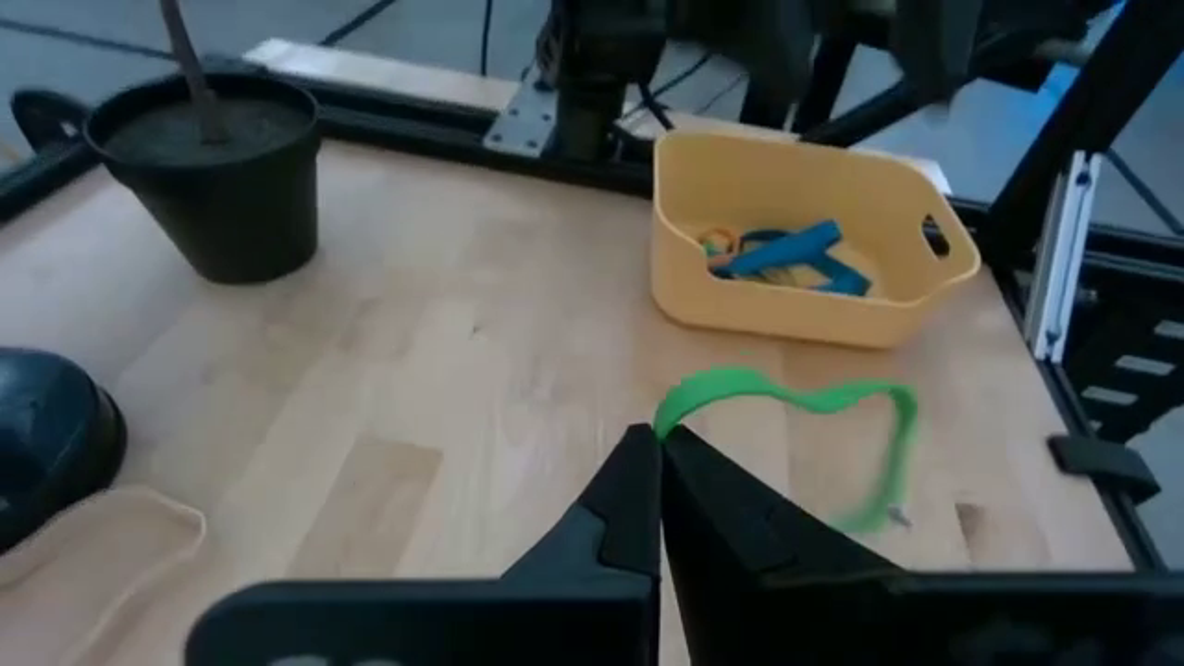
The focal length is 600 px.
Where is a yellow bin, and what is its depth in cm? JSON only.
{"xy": [737, 184], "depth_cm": 46.0}
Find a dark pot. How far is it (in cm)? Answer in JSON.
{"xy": [228, 200], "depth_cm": 33.7}
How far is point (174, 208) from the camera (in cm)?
33.4
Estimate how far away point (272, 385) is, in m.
0.339
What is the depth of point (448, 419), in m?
0.336
